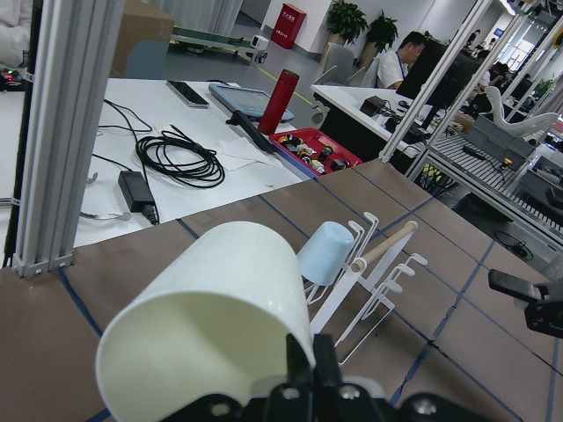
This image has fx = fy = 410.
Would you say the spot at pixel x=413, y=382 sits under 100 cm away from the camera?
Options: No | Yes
Yes
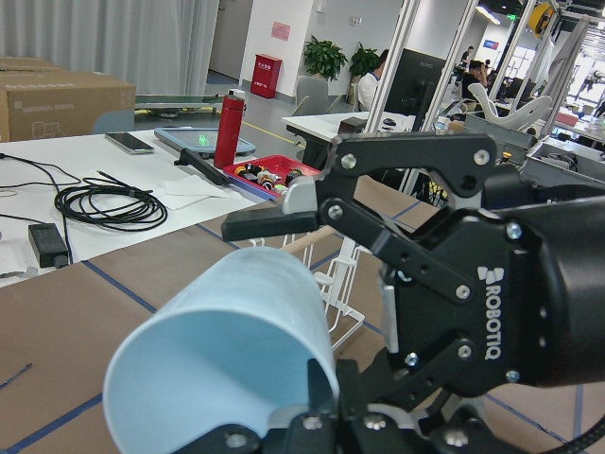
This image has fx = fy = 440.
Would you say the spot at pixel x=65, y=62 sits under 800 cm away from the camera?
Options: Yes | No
Yes
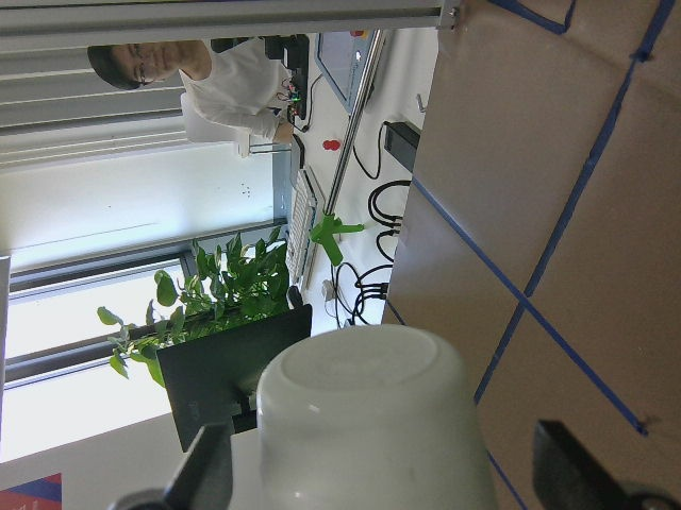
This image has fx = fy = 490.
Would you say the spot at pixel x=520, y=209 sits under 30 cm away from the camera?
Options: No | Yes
No
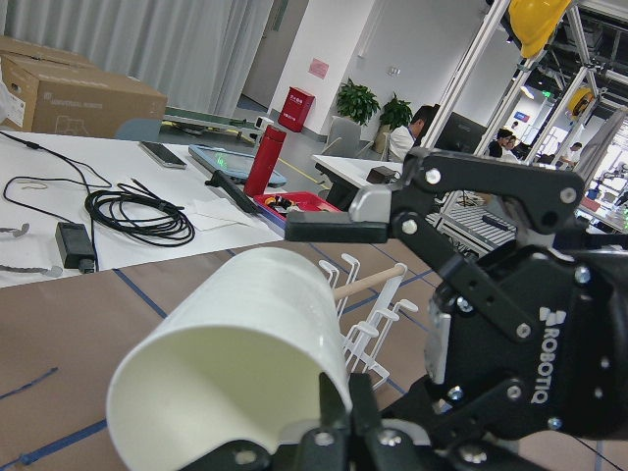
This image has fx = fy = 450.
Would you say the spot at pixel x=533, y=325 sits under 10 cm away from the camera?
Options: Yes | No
No
